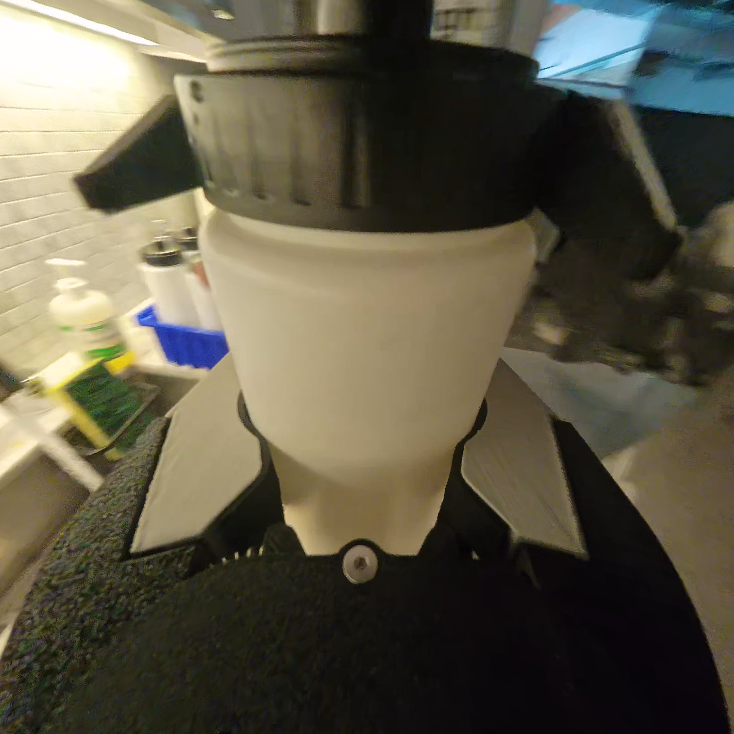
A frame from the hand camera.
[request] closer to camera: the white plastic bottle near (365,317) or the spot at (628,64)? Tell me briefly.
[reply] Going with the white plastic bottle near (365,317).
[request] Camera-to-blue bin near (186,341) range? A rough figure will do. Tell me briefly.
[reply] Maybe 55 centimeters.
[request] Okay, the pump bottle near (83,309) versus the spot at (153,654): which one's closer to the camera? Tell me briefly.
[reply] Going with the spot at (153,654).
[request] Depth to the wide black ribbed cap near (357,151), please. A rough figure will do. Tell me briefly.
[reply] Looks like 4 centimeters.
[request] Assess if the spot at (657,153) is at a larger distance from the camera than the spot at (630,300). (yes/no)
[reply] Yes
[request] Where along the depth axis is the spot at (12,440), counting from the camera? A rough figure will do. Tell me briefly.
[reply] That's 43 centimeters.
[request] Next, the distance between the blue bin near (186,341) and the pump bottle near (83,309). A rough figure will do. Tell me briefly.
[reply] The distance is about 15 centimeters.
